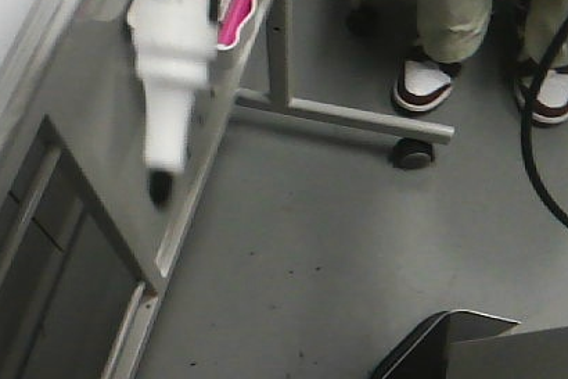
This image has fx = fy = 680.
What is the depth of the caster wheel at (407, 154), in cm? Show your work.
Physical size: about 6.9 cm
Opposite edges: (391, 154), (434, 154)
Size in the image = 434 - 391 = 43 px
Depth = focal length * physical size / size in the image = 680 * 6.9 / 43 = 109.1 cm
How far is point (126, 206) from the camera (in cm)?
57.2
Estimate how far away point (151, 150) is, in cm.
11.9
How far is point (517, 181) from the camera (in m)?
1.139
